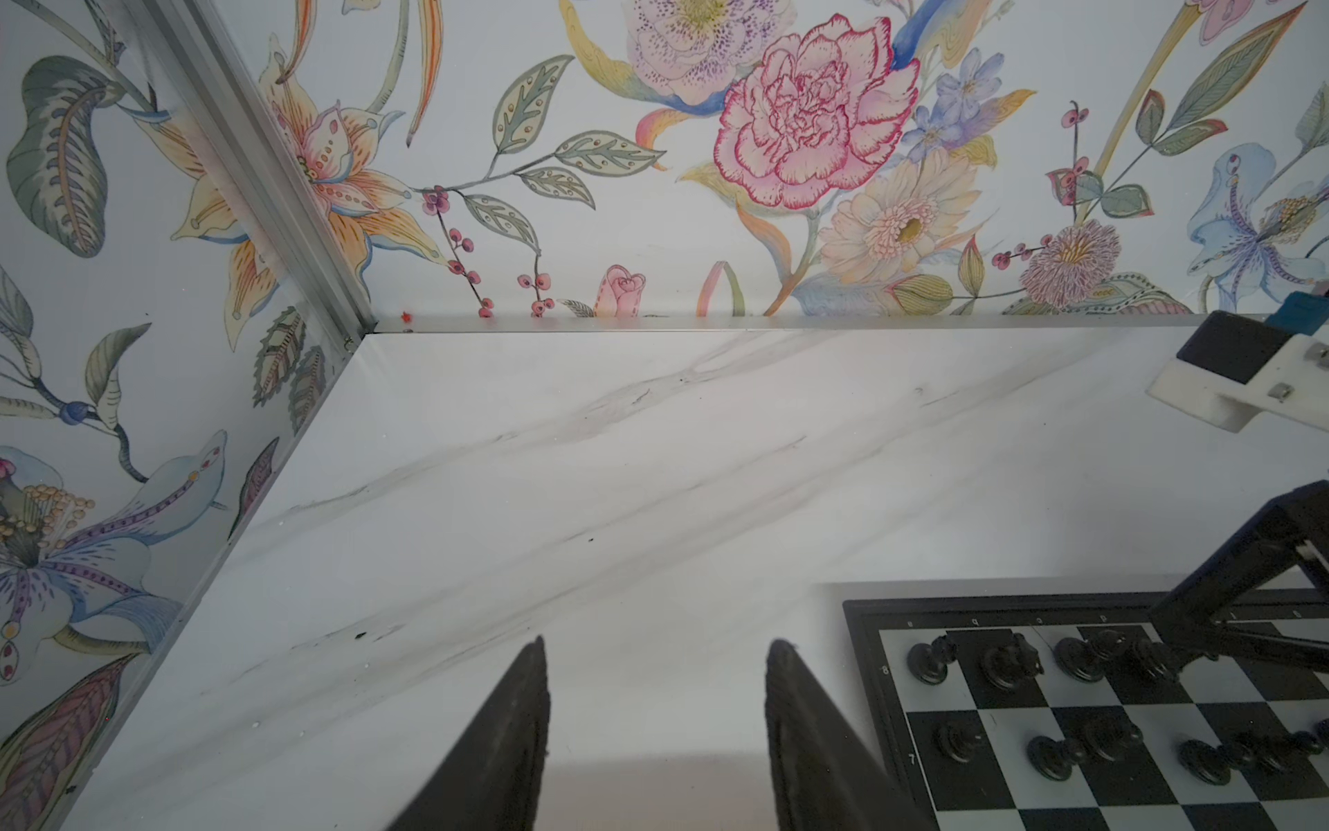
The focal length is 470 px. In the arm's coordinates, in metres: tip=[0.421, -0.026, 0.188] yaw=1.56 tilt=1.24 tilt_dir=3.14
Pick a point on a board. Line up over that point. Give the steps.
Board: at (994, 786)
Spot straight below the gripper: (657, 802)
Error right in the image ≈ 0.150 m
Error up in the image ≈ 0.002 m
Image right, in the arm's axes = (cos(yaw), sin(yaw)) = (cos(1.56), sin(1.56)) = (0.011, 1.000)
Image up, in the arm's axes = (-sin(yaw), cos(yaw)) = (-1.000, 0.011)
Move = error right * image right + error up * image up = 0.150 * (0.011, 1.000) + 0.002 * (-1.000, 0.011) = (0.000, 0.150) m
Target = tip + move = (0.421, -0.026) + (0.000, 0.150) = (0.421, 0.124) m
Distance to move = sqrt(0.000^2 + 0.150^2) = 0.150 m
Lined up before moving (within 0.02 m)? 0.150 >= 0.02, so no
